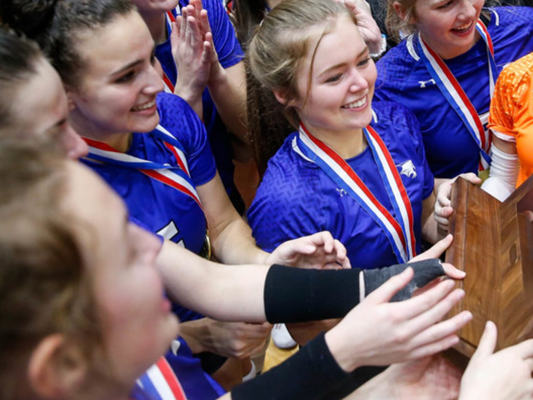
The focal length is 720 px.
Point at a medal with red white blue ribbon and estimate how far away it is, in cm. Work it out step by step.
Location: (460, 93)
Edges: (418, 33), (489, 165)
Size in pixels = sqrt((489 - 418)**2 + (165 - 33)**2) = 150 px
Actual size ~ 26.2 cm
Depth = focal length * actual size / size in pixels = 720 * 26.2 / 150 = 125.8 cm
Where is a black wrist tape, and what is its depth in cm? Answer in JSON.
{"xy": [287, 391], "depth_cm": 76.1}
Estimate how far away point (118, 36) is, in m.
1.00
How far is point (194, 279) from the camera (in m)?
0.95
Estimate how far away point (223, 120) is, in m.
1.47
